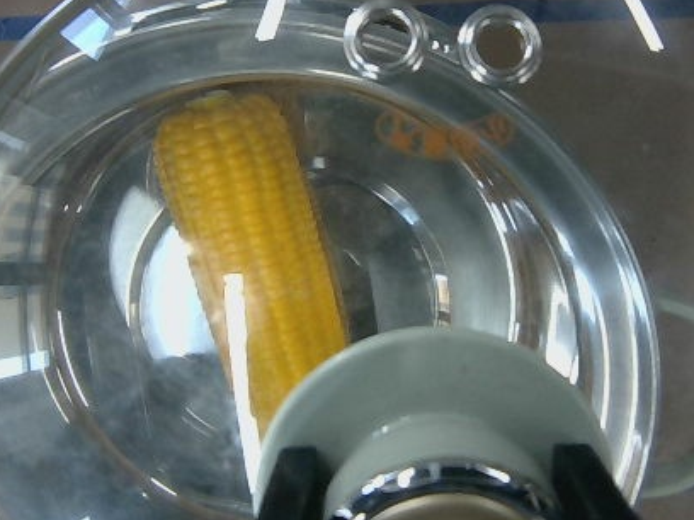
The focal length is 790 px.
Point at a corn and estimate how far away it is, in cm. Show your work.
Pixel: (237, 192)
Endpoints: (195, 277), (321, 235)
Size in the image = sqrt((321 - 195)^2 + (277 - 235)^2) = 133 px
Actual size: about 4.5 cm
Depth = focal length * actual size / size in the image = 790 * 4.5 / 133 = 26.7 cm
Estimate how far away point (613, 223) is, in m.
0.240
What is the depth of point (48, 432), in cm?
21.4
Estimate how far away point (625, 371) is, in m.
0.246
